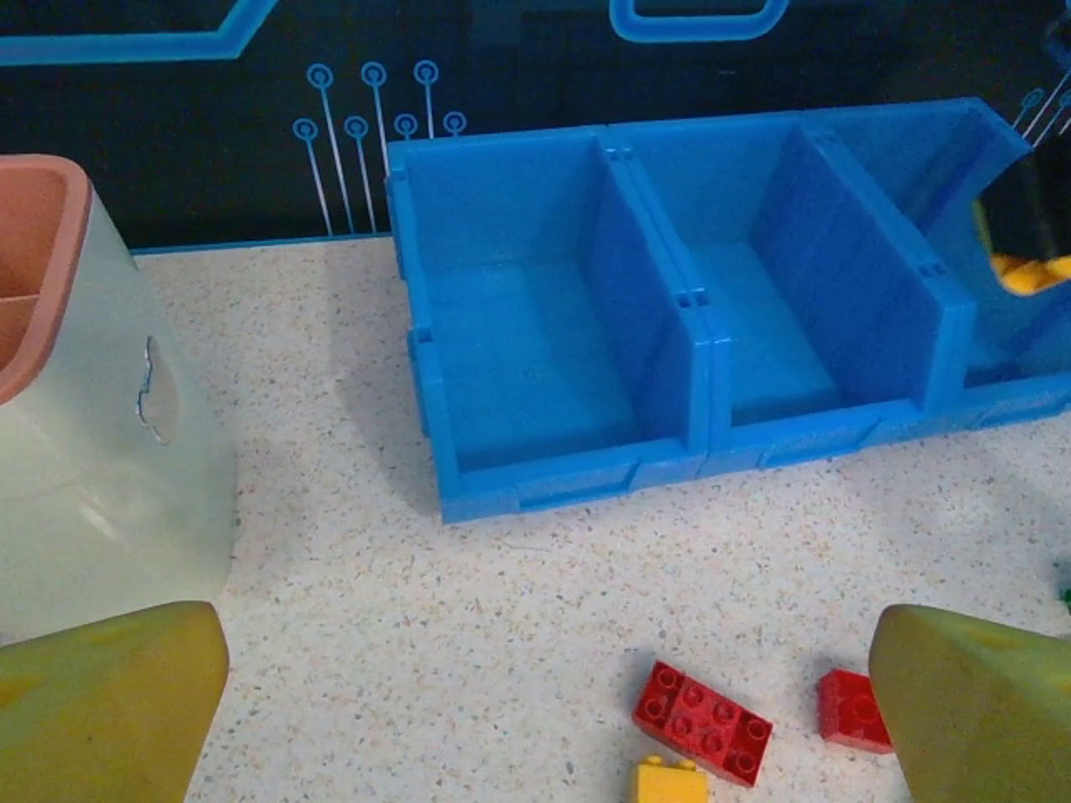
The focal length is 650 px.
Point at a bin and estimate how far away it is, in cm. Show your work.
Position in the image: (553, 477)
Edge pixels: (412, 334), (689, 295)
Size in pixels = √((689 - 412)² + (334 - 295)²) = 280 px
Actual size ≈ 15.0 cm
Distance = focal length × actual size / size in pixels = 650 × 15.0 / 280 = 34.8 cm
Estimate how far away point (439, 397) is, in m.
0.33
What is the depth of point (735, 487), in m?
0.42
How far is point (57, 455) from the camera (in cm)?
22.2
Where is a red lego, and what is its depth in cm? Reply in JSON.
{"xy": [703, 721], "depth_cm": 32.0}
